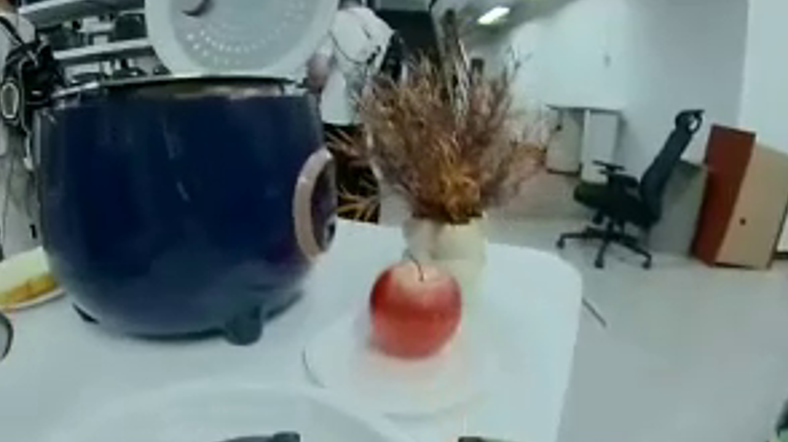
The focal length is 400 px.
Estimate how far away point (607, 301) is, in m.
2.06
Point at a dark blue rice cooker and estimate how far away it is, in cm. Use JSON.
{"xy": [186, 191], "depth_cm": 27.2}
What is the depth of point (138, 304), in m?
0.29
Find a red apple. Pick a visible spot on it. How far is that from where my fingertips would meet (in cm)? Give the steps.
Where the fingertips would meet: at (353, 436), depth ≈ 10.7 cm
Red apple: at (414, 301), depth ≈ 30.7 cm
Ahead = object depth - fingertip depth = 30.7 - 10.7 = 20.0 cm
Right of the fingertips ≈ 3.4 cm
Down from the fingertips ≈ -1.1 cm
Straight-line distance = √(ahead² + right² + down²) = √(20.0² + 3.4² + (-1.1)²) = 20.3 cm
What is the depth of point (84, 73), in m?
2.71
